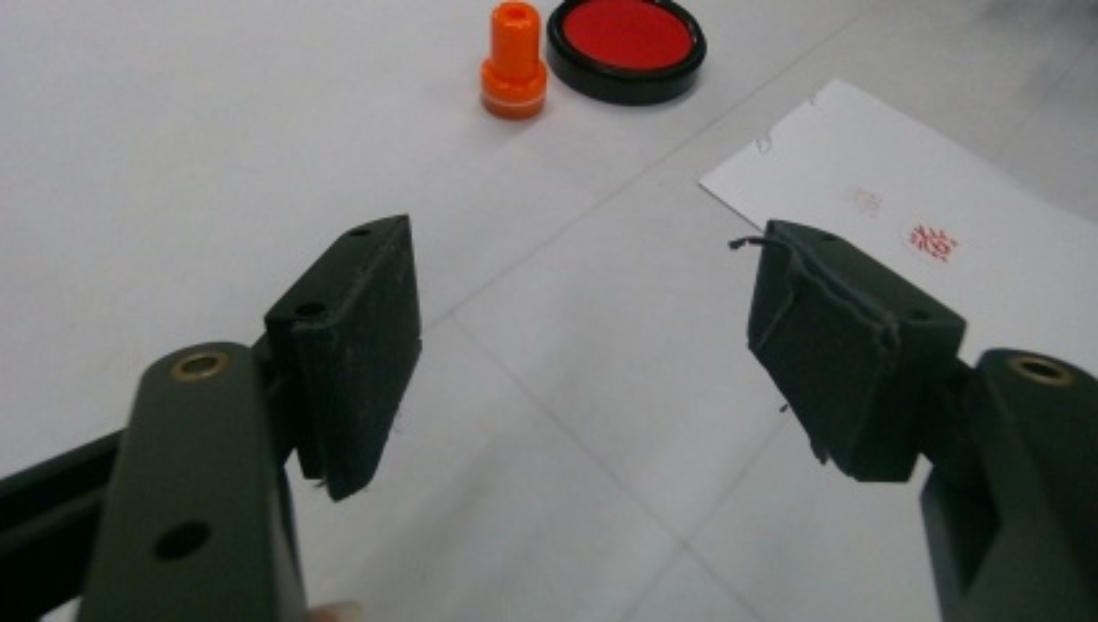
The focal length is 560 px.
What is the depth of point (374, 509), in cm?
13.6
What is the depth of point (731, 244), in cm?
18.9
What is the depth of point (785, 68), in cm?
25.4
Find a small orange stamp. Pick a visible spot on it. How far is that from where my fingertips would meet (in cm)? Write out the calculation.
Where the fingertips would meet: at (573, 286), depth ≈ 10.8 cm
Small orange stamp: at (514, 60), depth ≈ 20.6 cm
Forward = object depth − fingertip depth = 20.6 − 10.8 = 9.8 cm
Right of the fingertips ≈ -1.8 cm
Down from the fingertips ≈ -8.7 cm
Distance = √(forward² + right² + down²) = √(9.8² + (-1.8)² + (-8.7)²) = 13.2 cm
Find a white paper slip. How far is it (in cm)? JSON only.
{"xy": [956, 278], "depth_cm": 19.4}
